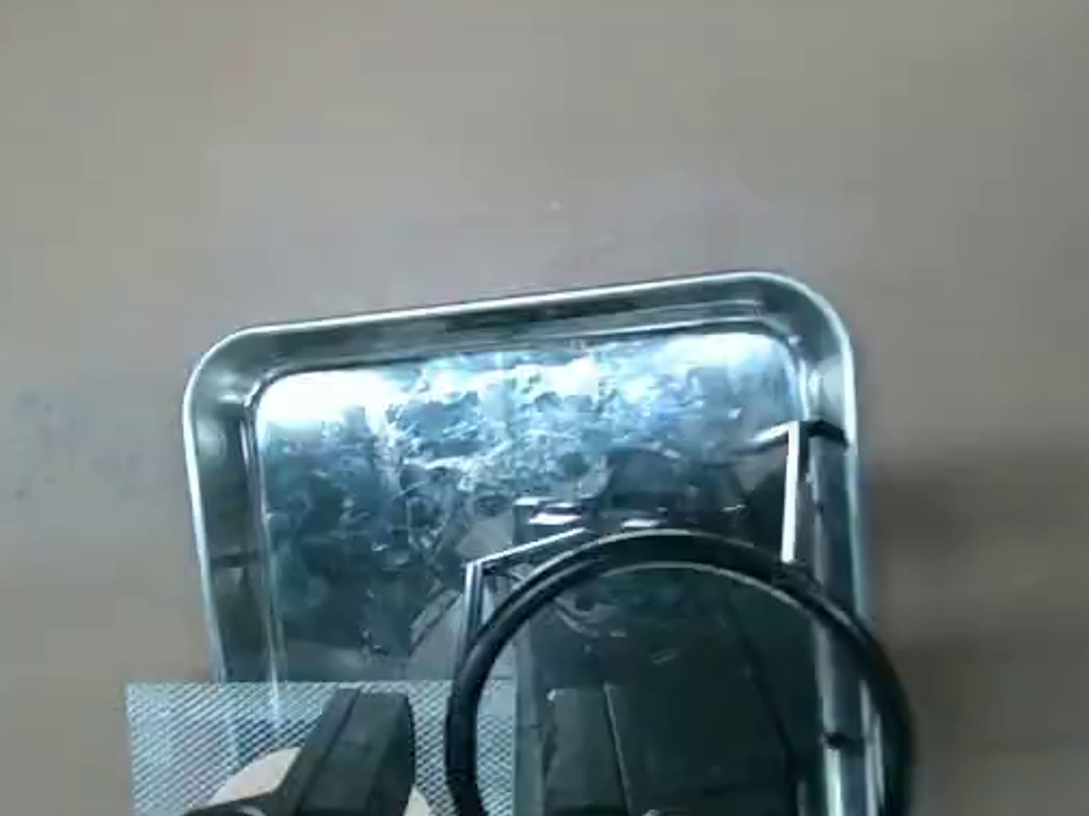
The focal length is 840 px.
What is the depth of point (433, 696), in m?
0.273
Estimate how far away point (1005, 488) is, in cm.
24.7
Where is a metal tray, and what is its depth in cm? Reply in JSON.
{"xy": [383, 460], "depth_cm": 27.6}
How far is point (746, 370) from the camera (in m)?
0.253
